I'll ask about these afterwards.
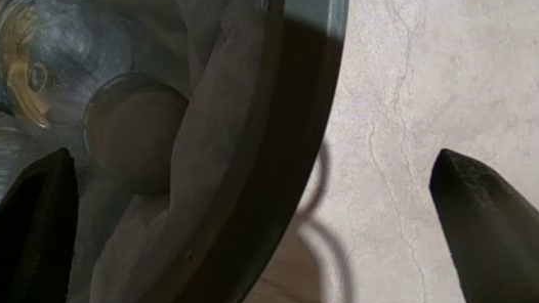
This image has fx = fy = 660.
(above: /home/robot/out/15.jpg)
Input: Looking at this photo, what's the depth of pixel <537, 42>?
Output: 44.5 centimetres.
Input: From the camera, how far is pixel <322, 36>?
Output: 14.0 centimetres.
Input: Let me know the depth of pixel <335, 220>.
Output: 45.6 centimetres.
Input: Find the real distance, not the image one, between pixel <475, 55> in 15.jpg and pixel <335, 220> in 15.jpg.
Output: 13.9 centimetres.
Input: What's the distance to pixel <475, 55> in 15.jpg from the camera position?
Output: 44.1 centimetres.
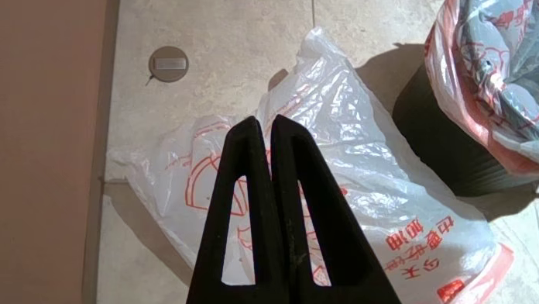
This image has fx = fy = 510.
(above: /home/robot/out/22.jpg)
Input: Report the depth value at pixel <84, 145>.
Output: 57.2 centimetres.
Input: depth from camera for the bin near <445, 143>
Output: 59.4 centimetres.
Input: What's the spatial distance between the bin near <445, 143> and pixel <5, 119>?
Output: 45.8 centimetres.
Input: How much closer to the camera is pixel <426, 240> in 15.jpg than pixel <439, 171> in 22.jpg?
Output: 16.9 centimetres.
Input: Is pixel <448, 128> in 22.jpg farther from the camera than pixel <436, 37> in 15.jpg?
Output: Yes.
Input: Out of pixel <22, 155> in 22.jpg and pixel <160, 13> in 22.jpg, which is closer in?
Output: Pixel <22, 155> in 22.jpg.
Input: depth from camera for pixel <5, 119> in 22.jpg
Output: 36.0 centimetres.
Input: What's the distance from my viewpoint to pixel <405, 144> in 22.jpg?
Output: 62.7 centimetres.
